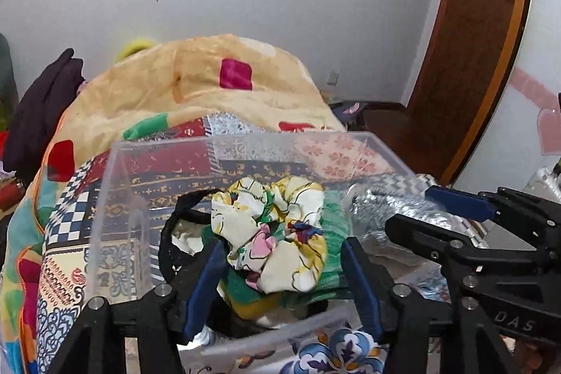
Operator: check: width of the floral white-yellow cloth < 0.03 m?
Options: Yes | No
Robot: No
